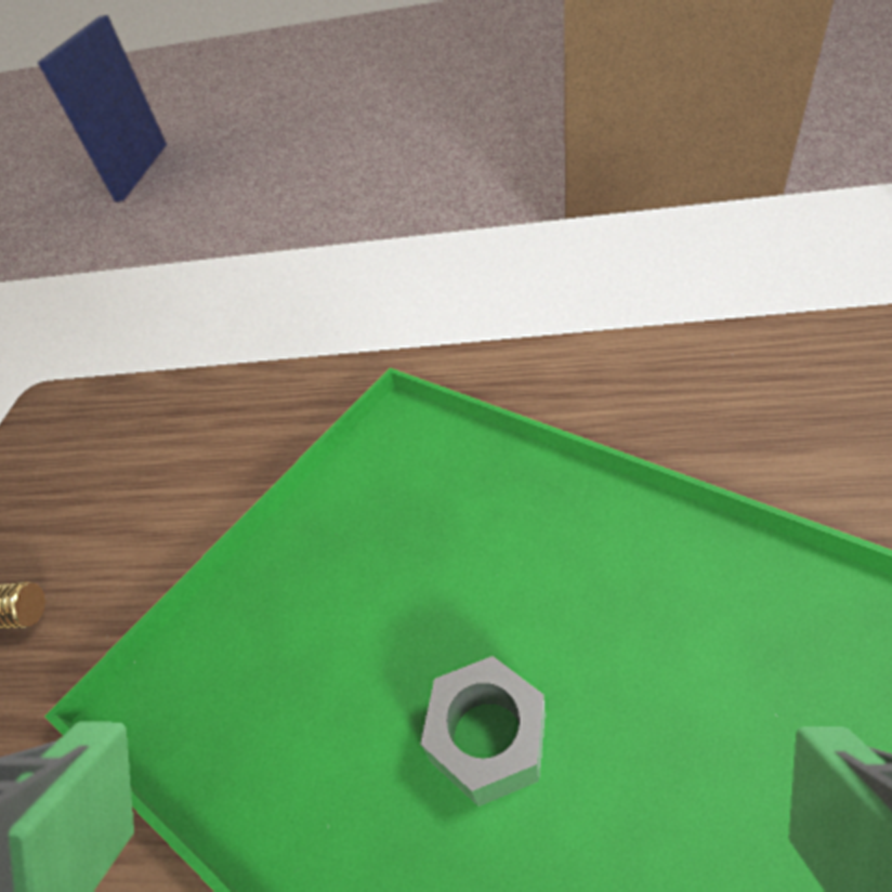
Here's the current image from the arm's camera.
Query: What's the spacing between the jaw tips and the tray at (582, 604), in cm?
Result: 17.1cm.
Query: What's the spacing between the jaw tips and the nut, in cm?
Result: 13.7cm.
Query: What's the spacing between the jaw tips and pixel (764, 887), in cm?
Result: 15.4cm.
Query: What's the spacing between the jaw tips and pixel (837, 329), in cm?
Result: 34.7cm.
